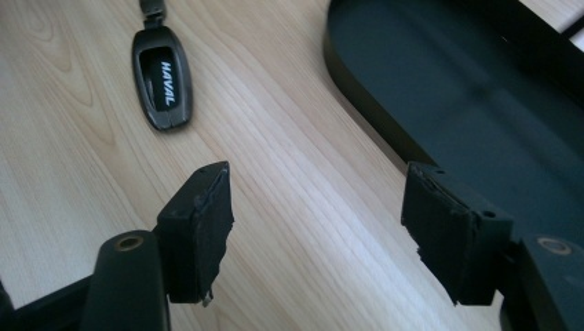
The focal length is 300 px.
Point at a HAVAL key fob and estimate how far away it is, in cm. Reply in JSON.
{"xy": [159, 58], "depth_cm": 22.6}
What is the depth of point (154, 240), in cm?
6.5
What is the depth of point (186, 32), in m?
0.256
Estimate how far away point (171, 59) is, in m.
0.226
